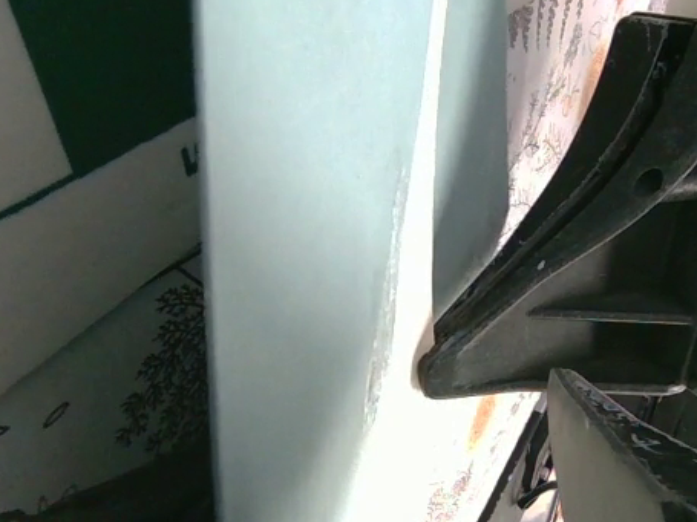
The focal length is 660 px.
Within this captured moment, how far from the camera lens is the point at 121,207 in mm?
90

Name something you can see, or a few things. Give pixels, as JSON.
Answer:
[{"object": "envelope", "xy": [313, 231]}]

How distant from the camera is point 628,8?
34.0 centimetres

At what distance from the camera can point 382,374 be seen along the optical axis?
0.167 meters

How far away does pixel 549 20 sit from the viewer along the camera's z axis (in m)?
0.225

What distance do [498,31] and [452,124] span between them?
30mm

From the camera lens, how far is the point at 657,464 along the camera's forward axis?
0.267ft

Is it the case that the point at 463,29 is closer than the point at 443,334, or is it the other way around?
the point at 463,29

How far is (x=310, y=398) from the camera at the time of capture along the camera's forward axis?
0.401ft

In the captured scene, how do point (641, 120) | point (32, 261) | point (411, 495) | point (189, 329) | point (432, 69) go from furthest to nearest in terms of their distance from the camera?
point (411, 495) → point (641, 120) → point (432, 69) → point (189, 329) → point (32, 261)

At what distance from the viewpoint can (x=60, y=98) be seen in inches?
3.09

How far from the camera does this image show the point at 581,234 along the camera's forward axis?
0.166 meters

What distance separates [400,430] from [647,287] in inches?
3.47

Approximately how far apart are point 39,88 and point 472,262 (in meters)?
0.142

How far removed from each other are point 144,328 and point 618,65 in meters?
0.148

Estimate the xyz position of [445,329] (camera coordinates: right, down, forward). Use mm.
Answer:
(27, 19, 178)

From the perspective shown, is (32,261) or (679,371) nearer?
(32,261)

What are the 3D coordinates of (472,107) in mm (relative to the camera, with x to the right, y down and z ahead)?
(33, -40, 172)
